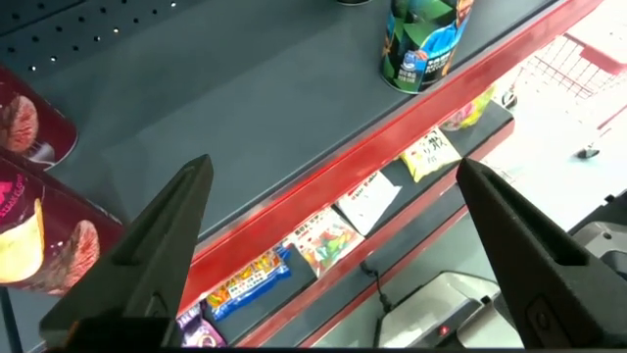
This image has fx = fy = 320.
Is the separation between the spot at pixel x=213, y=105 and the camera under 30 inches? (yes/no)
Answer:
Yes.
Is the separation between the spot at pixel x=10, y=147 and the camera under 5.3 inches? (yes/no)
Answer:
No.
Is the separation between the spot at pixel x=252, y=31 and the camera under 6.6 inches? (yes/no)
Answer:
No.
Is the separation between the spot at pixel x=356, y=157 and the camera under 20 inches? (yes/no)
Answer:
Yes.
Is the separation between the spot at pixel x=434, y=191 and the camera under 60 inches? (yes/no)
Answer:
Yes.
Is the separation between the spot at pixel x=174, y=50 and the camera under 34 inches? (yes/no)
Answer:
Yes.
